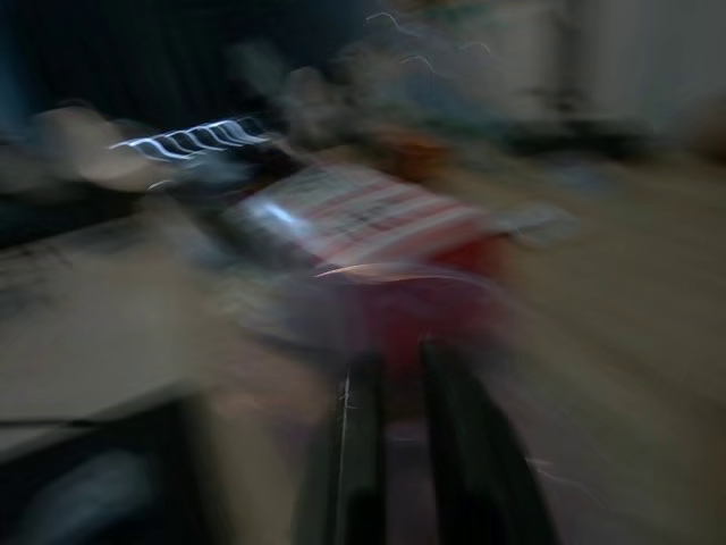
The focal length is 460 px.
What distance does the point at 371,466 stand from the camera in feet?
0.221

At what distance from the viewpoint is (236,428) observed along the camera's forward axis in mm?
274

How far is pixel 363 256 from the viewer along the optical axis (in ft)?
0.776
